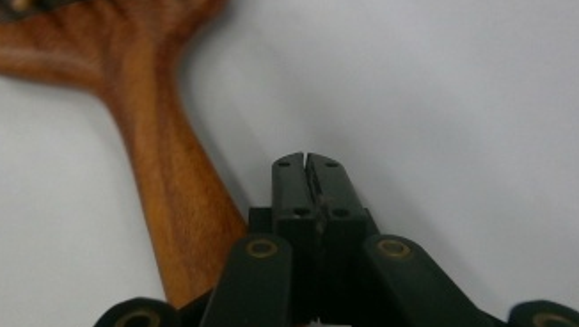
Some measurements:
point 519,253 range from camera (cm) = 12.2
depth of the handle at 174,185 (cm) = 8.5
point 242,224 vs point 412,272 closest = point 412,272
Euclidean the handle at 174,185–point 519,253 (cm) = 10.5
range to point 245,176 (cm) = 11.1
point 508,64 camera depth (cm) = 13.8
